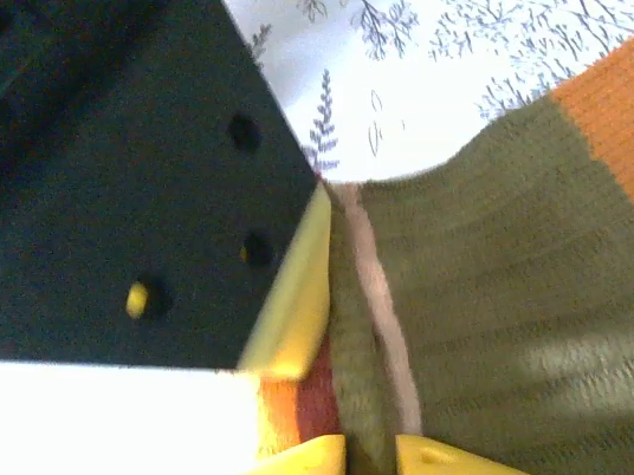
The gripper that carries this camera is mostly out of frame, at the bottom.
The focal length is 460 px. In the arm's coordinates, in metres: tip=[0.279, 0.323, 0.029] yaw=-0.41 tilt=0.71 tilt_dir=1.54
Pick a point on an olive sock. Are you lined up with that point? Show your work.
Olive sock: pixel (541, 319)
Spot straight below the gripper: (371, 459)
Offset right in the picture: about 0.035 m
Offset up in the picture: about 0.027 m
Picture right, in the arm's axes = (cos(yaw), sin(yaw)) = (cos(-0.41), sin(-0.41)) = (0.917, -0.399)
Picture up, in the arm's axes = (-sin(yaw), cos(yaw)) = (0.399, 0.917)
Move = offset right * picture right + offset up * picture up = 0.035 * (0.917, -0.399) + 0.027 * (0.399, 0.917) = (0.043, 0.011) m
Target = tip + move = (0.279, 0.323) + (0.043, 0.011) = (0.322, 0.334) m
Length of the move = sqrt(0.043^2 + 0.011^2) = 0.044 m
Lined up (within 0.02 m)? 0.044 >= 0.02, so no
